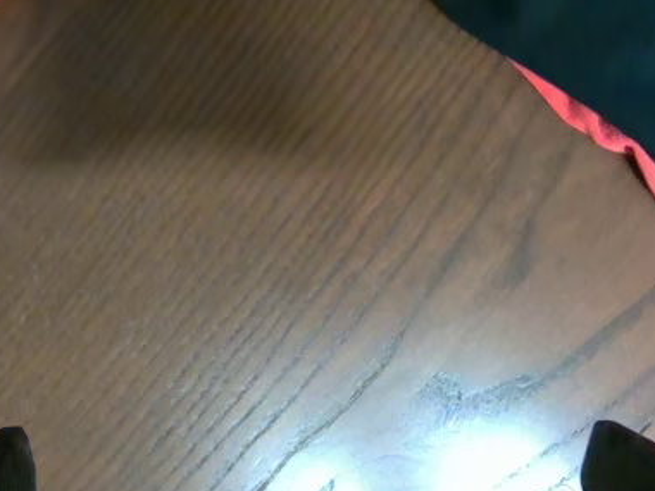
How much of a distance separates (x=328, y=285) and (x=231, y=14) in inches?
3.90

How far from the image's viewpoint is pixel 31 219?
193mm

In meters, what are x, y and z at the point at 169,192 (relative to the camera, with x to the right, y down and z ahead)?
(-0.056, -0.019, 0.195)

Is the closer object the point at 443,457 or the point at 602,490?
the point at 602,490

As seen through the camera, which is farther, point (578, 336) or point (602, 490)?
point (578, 336)

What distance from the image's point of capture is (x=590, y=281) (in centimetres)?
20.5

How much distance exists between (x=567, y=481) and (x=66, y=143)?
0.221 m

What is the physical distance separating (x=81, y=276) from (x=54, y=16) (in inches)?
3.54

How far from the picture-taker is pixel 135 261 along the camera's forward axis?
0.196 meters

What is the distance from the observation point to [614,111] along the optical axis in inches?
7.58

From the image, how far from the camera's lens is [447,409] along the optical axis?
206 mm

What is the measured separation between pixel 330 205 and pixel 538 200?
0.243ft

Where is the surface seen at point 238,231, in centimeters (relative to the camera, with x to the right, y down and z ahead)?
(-3.2, -0.5, 19.7)

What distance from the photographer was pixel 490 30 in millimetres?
190

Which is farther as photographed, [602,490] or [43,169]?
[43,169]

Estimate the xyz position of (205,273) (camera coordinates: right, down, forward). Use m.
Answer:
(-0.043, 0.010, 0.198)

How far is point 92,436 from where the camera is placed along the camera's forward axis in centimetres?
20.0

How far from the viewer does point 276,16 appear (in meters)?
0.193

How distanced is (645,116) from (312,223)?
11.7 cm

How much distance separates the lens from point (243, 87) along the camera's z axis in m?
0.194

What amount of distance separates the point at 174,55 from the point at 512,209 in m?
0.130
